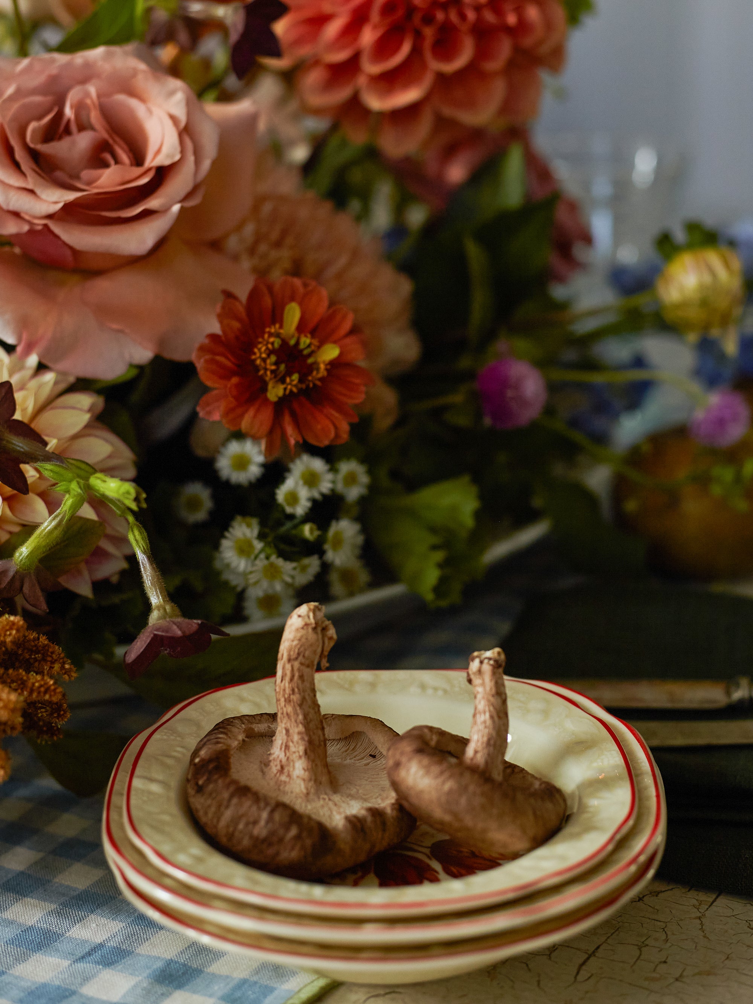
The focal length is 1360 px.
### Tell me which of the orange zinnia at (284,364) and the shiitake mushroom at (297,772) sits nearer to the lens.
The shiitake mushroom.

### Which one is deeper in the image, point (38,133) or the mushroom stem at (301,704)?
Point (38,133).

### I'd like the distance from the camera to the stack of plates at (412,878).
14.3 inches.

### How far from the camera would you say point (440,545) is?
22.0 inches.

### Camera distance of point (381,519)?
22.3 inches.

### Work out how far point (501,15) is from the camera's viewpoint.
23.2 inches.

